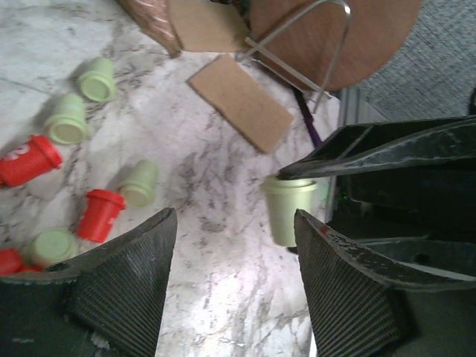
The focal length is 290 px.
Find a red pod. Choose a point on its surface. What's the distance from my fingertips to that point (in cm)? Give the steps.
Where the fingertips would meet: at (225, 214), depth ≈ 15.0 cm
Red pod: at (37, 156), depth ≈ 24.3 cm
Ahead = object depth − fingertip depth = 24.3 − 15.0 = 9.3 cm
Right of the fingertips ≈ -16.3 cm
Down from the fingertips ≈ -3.7 cm
Distance = √(ahead² + right² + down²) = √(9.3² + (-16.3)² + (-3.7)²) = 19.1 cm
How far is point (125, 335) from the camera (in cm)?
8.6
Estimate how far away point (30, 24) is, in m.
0.32
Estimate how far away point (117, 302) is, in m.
0.08
